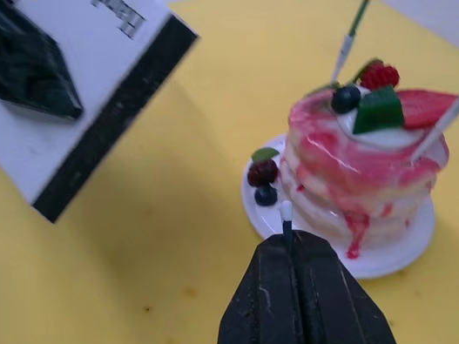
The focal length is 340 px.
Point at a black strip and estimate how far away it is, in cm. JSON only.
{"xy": [113, 131], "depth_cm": 11.1}
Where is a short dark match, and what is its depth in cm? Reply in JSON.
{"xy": [286, 215], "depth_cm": 10.9}
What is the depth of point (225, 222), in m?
0.212
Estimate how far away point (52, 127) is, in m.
0.116
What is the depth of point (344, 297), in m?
0.066
